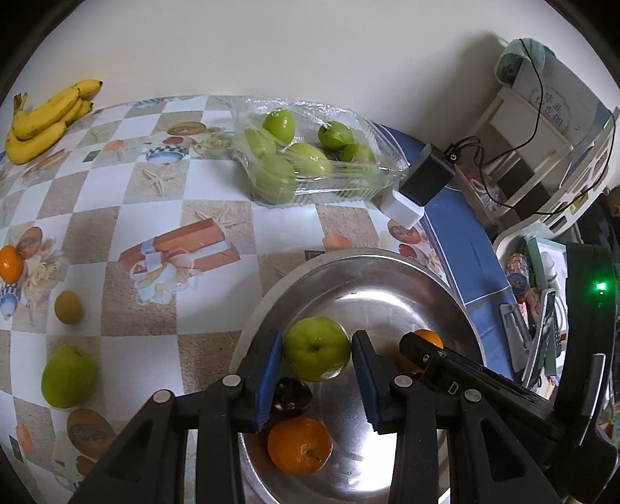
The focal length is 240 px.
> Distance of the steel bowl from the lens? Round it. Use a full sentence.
The distance between the lens and the steel bowl is 8 inches.
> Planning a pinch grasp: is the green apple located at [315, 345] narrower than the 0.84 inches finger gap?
Nope.
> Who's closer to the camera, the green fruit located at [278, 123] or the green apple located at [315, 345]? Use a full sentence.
Checking the green fruit located at [278, 123] against the green apple located at [315, 345], the one with less depth is the green apple.
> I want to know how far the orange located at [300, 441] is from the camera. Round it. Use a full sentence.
In this image, the depth of the orange located at [300, 441] is roughly 4 inches.
